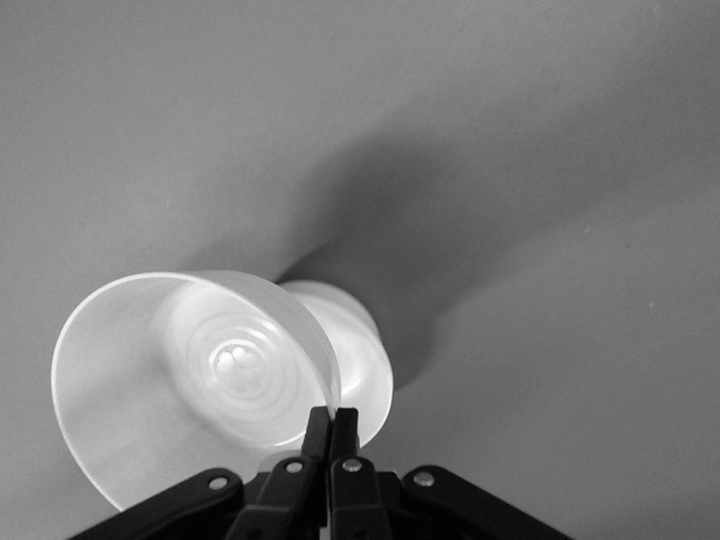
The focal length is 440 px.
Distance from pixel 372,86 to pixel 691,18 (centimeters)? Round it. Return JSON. {"answer_cm": 16}
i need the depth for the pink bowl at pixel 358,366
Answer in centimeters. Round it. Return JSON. {"answer_cm": 28}
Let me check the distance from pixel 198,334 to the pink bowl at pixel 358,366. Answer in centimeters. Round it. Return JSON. {"answer_cm": 11}
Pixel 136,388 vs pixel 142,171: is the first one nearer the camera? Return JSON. {"answer": true}
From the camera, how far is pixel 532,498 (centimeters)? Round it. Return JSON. {"answer_cm": 35}
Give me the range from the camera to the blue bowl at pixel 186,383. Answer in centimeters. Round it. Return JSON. {"answer_cm": 21}
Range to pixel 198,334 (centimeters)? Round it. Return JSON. {"answer_cm": 20}
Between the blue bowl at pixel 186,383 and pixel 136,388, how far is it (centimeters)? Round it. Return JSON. {"answer_cm": 2}
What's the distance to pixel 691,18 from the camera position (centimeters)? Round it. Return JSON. {"answer_cm": 22}
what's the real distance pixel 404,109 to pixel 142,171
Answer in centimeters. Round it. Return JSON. {"answer_cm": 17}
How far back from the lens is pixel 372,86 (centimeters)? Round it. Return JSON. {"answer_cm": 25}
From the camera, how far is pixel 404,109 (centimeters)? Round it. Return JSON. {"answer_cm": 25}
